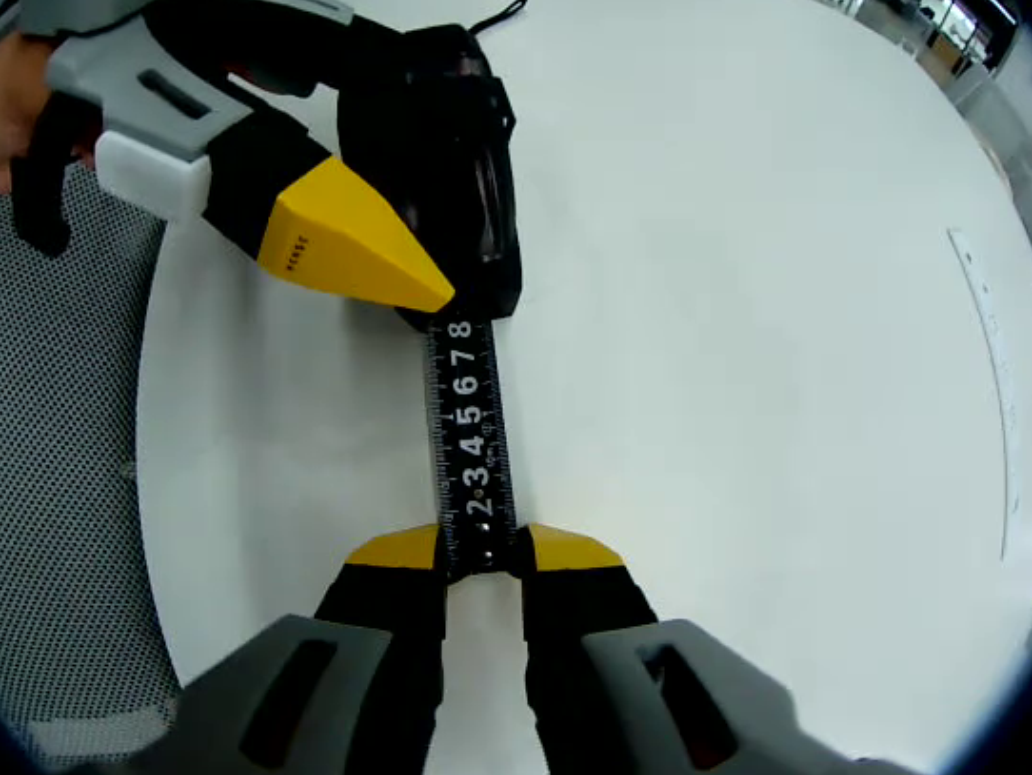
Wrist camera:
Operator: Is the tape measure located at 467,429's width bigger than 4 cm? (yes/no)
Robot: No.
Operator: What's the range from the camera to the tape measure located at 467,429? Tell me briefly.
Robot: Somewhere near 12.1 cm.
